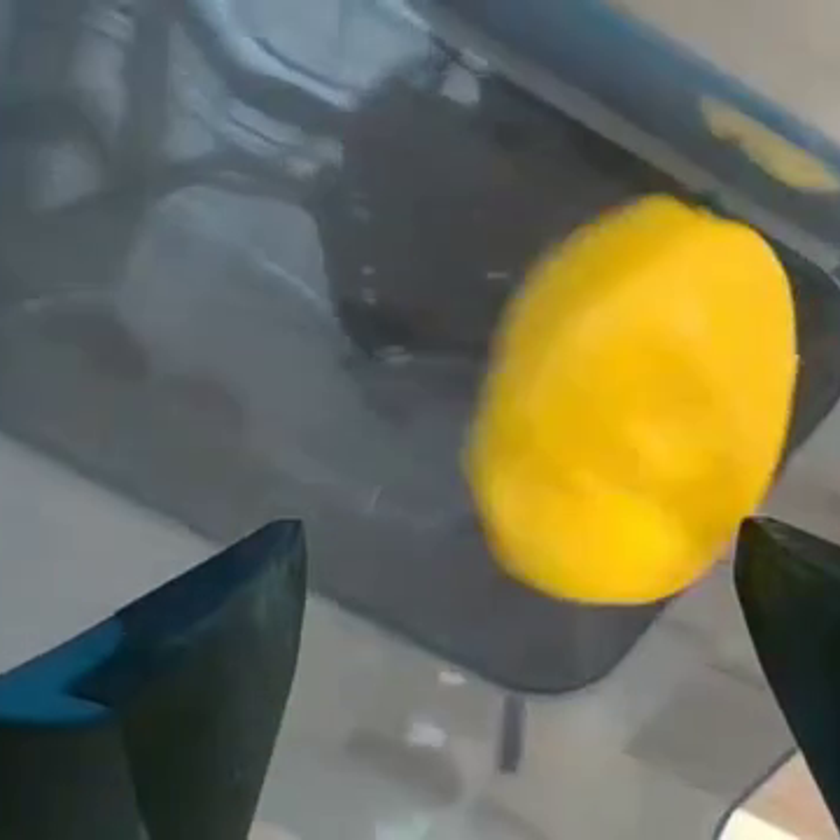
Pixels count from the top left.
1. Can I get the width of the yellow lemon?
4.5 centimeters
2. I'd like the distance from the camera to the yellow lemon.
10.6 centimeters
